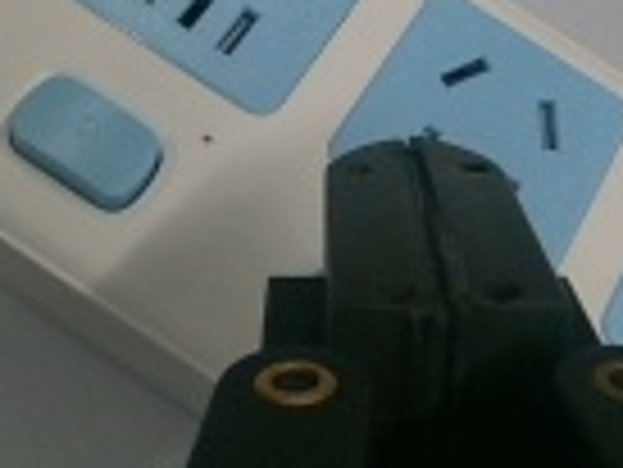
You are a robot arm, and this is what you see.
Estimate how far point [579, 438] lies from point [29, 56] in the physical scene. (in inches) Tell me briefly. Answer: Best guess: 3.5 inches.
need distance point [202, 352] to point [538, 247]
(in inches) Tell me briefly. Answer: approx 1.9 inches
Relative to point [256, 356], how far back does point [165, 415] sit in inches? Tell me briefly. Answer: 2.7 inches behind.
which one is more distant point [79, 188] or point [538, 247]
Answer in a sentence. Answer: My answer is point [79, 188].
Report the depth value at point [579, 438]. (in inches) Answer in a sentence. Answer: Its depth is about 2.7 inches.
